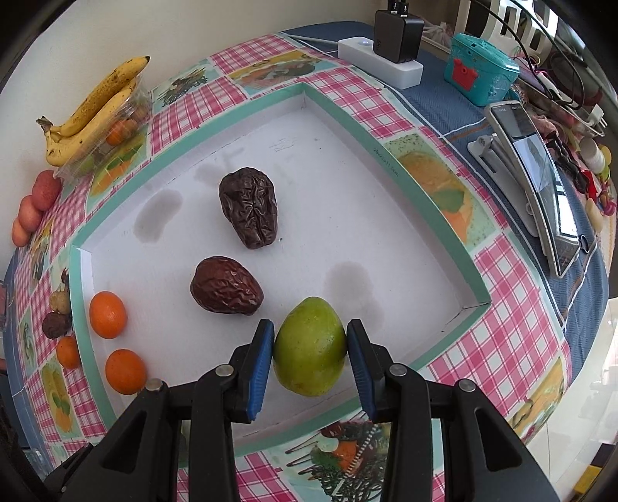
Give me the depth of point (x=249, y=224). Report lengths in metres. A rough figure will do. 0.14 metres
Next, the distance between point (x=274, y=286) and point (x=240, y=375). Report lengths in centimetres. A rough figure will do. 8 centimetres
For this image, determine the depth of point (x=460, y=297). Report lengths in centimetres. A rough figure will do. 14 centimetres
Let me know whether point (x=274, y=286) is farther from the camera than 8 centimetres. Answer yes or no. yes
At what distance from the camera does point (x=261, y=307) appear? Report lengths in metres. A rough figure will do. 0.15 metres
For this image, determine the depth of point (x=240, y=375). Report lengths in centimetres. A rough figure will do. 8 centimetres
